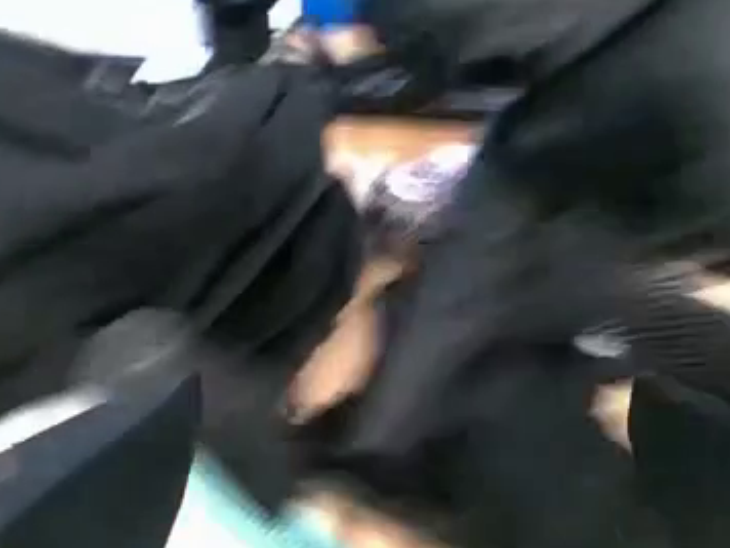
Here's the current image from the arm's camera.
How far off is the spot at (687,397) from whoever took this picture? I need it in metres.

0.092 metres

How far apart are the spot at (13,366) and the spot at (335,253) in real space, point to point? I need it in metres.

0.151 metres

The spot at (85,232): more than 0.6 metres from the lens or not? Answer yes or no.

No

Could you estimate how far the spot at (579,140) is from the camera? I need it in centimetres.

15.9 centimetres

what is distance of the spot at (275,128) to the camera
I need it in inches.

11.5 inches

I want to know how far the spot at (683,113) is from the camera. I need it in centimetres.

13.6 centimetres

